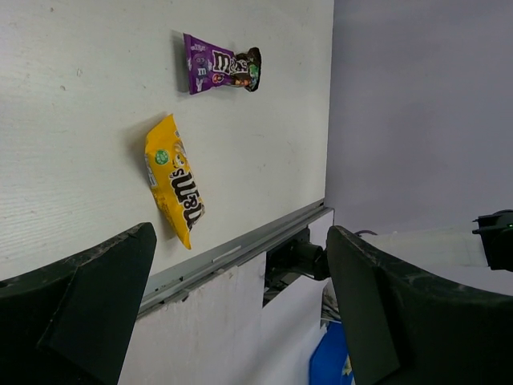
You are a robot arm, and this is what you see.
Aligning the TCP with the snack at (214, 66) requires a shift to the left.
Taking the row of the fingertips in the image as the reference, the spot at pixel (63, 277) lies below it.
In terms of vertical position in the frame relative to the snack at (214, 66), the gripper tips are further down.
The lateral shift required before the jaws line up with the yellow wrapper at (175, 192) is 0.08 metres left.
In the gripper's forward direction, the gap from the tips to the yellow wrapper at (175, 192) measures 0.13 metres.
